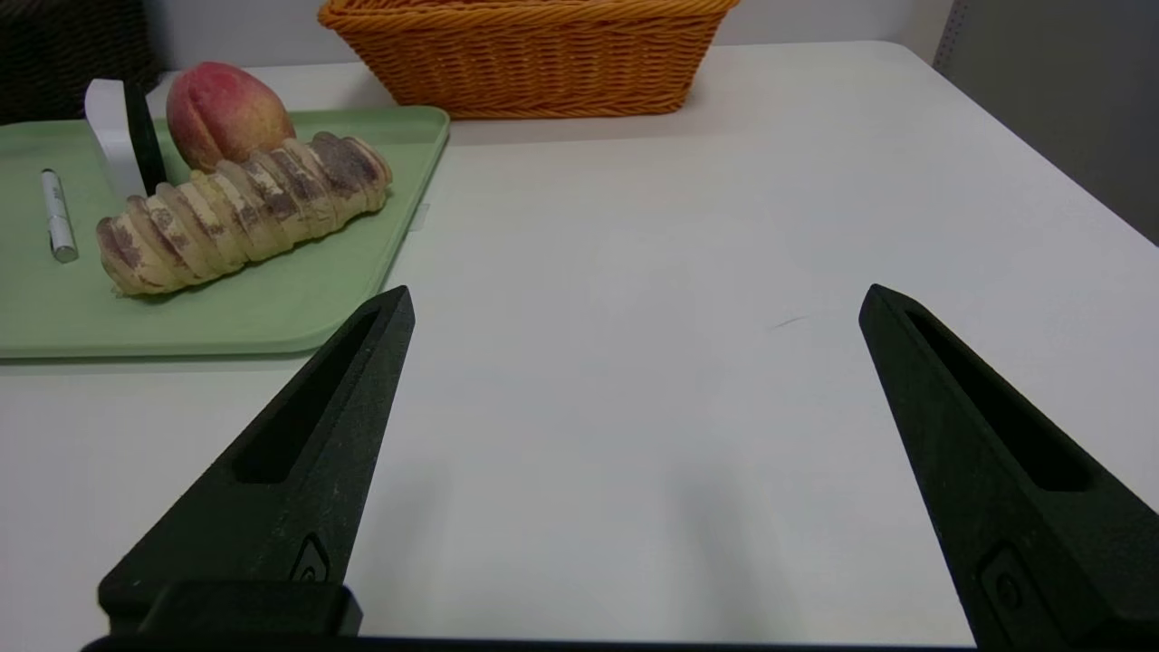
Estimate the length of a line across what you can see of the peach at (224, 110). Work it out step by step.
Actual size ≈ 6.5 cm
Edge pixels: (171, 133), (272, 91)
Size in pixels = sqrt((272 - 171)^2 + (133 - 91)^2) = 109 px
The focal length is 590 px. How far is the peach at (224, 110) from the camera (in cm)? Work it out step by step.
Depth = focal length * actual size / size in pixels = 590 * 6.5 / 109 = 35.2 cm
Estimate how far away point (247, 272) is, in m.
0.319
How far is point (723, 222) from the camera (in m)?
0.338
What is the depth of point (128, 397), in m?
0.256
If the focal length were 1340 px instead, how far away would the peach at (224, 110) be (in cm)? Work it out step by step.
Depth = focal length * actual size / size in pixels = 1340 * 6.5 / 109 = 79.9 cm
